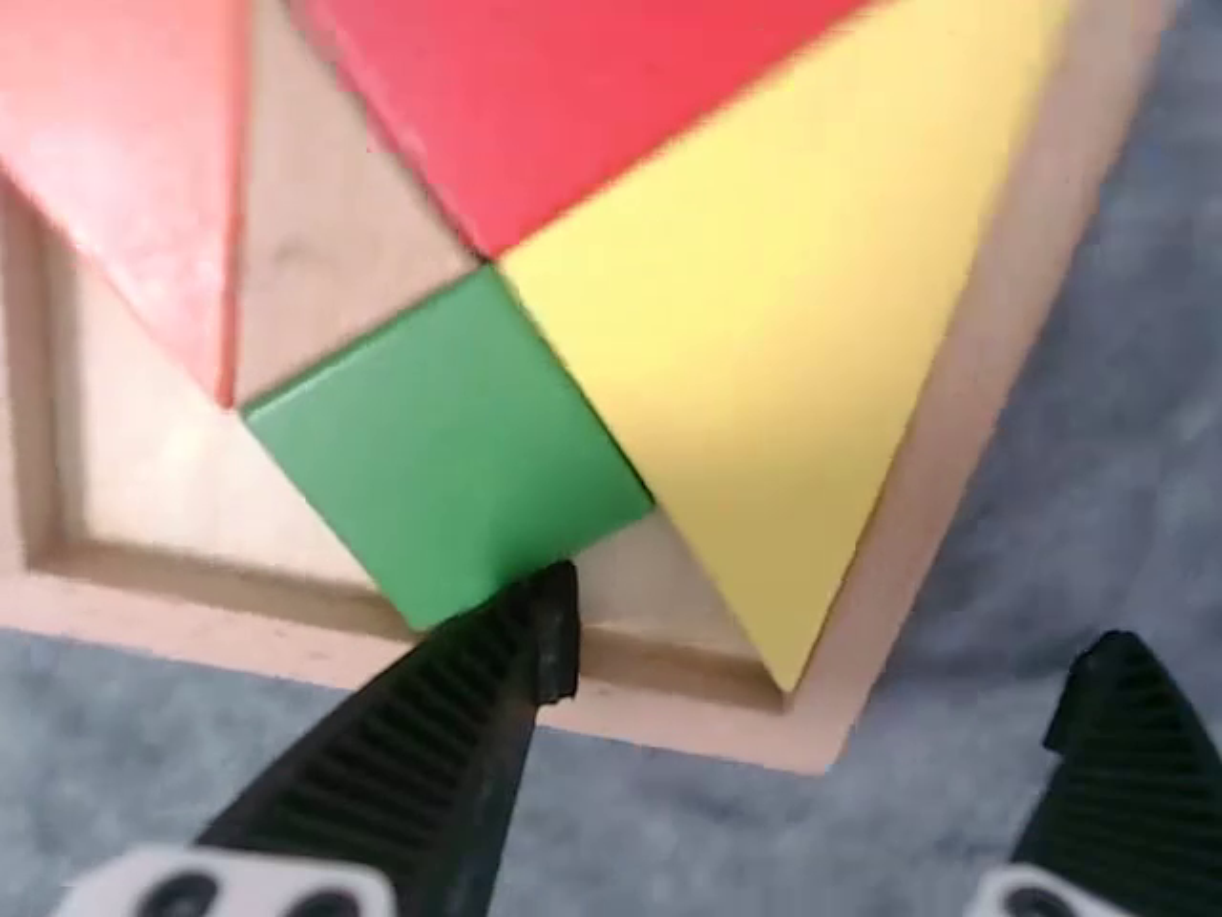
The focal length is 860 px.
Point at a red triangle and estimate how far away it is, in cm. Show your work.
Location: (121, 90)
Edge pixels: (35, 201), (235, 201)
Apparent size = 235 − 35 = 200 px
Real size ≈ 2.1 cm
Distance from the camera = focal length × real size / apparent size = 860 × 2.1 / 200 = 9.0 cm
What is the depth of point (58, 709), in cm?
13.0
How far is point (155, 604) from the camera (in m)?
0.11
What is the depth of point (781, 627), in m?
0.11
